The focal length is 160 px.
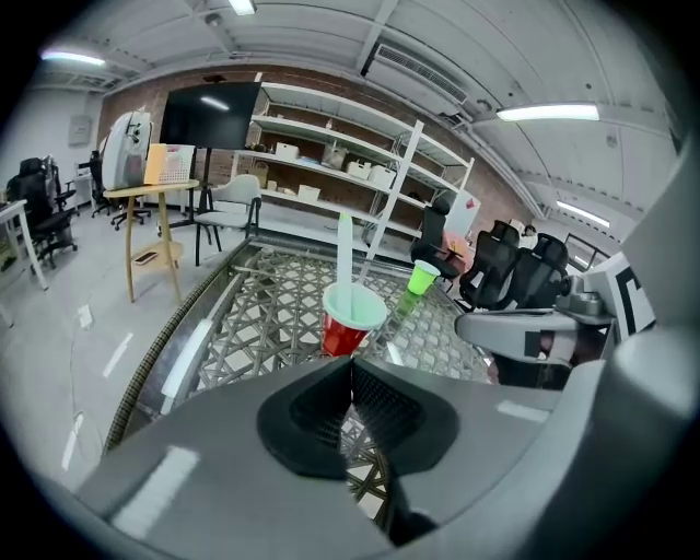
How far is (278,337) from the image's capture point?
214mm

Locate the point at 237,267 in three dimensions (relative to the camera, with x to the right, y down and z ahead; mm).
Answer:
(-234, -19, 311)

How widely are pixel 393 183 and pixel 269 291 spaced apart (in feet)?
7.103

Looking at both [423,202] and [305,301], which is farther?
[423,202]

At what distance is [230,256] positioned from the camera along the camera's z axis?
1.020ft

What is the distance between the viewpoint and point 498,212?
2.999 meters

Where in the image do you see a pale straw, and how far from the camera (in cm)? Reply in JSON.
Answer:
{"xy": [345, 248], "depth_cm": 19.6}

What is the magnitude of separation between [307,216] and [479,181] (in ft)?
11.387

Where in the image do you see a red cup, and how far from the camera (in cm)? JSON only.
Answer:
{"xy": [349, 323], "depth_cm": 15.6}

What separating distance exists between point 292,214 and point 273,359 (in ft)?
8.752

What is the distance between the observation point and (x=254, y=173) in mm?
1627

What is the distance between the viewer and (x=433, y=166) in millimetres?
2373

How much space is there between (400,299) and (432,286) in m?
0.207

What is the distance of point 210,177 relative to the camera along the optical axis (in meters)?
1.943

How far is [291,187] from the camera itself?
7.489 ft

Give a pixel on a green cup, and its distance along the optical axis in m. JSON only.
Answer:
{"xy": [421, 276], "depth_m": 0.415}

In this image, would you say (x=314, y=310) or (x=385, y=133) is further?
(x=385, y=133)

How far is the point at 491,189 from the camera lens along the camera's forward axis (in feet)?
8.842

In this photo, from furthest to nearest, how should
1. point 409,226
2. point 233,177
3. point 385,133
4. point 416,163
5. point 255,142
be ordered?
point 409,226
point 416,163
point 385,133
point 255,142
point 233,177

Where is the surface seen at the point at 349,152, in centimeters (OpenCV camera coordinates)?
(0.9, -184.0, 211.9)

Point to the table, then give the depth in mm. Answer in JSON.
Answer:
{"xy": [273, 287], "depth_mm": 301}
